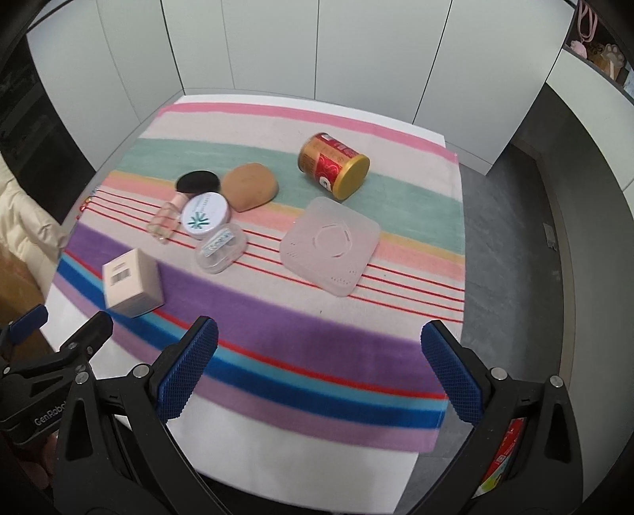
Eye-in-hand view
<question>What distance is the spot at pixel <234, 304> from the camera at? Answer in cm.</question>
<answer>around 22.2 centimeters</answer>
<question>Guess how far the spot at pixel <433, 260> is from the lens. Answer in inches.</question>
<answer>around 9.9 inches</answer>
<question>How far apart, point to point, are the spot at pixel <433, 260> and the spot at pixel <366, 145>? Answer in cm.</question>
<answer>around 18.7 centimeters</answer>
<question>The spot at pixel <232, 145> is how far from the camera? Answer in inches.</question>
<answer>around 12.5 inches</answer>
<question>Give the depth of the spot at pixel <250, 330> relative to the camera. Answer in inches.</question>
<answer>around 8.4 inches</answer>
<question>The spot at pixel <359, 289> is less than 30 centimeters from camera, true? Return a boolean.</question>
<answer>true</answer>
